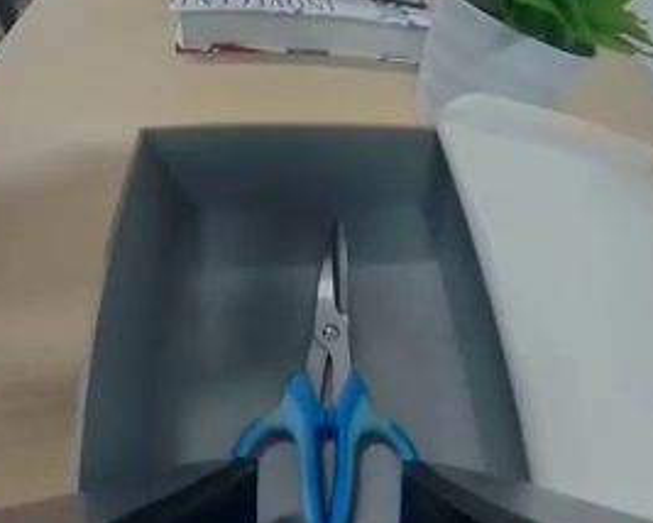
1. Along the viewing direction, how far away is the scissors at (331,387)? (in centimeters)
That's 14.3 cm.
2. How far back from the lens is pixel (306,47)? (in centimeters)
Pixel (306,47) sits about 28.8 cm away.
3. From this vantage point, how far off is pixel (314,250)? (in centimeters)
Roughly 18.1 cm from the viewpoint.
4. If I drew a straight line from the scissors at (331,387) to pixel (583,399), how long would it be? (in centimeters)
approx 9.1 cm
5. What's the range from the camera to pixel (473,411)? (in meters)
Close to 0.147 m.
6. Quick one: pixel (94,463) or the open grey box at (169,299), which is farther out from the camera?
The open grey box at (169,299) is the farther one.
